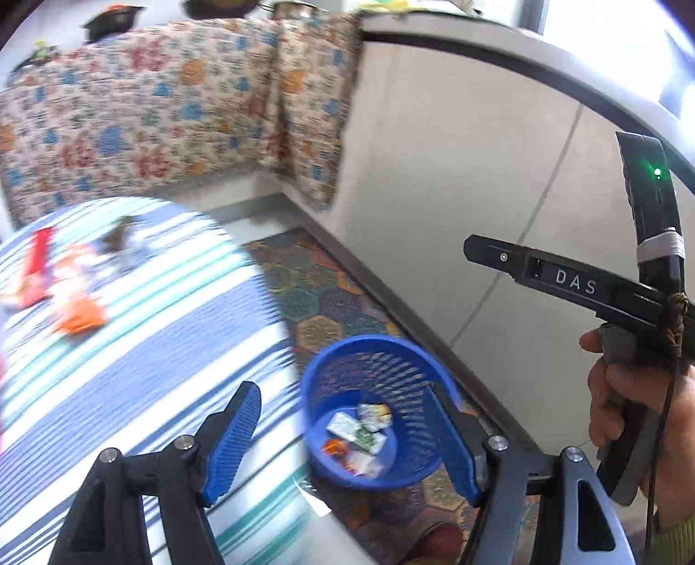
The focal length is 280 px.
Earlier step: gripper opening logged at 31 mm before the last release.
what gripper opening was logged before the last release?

31 mm

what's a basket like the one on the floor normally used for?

It's normally used for holding or collecting loose items.

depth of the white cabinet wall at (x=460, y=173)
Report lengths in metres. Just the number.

0.508

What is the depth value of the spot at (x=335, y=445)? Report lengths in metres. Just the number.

0.512

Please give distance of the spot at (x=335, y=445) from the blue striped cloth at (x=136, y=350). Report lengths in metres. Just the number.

0.473

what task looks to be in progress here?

clearing small items into a container

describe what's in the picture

A two-fingered gripper with blue pads is over the edge of a table with a striped cloth, with a blue basket holding a few small items on the tiled floor below and a hand holding a black device marked DAS at the right.

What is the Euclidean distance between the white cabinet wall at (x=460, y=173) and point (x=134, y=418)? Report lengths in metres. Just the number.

0.609

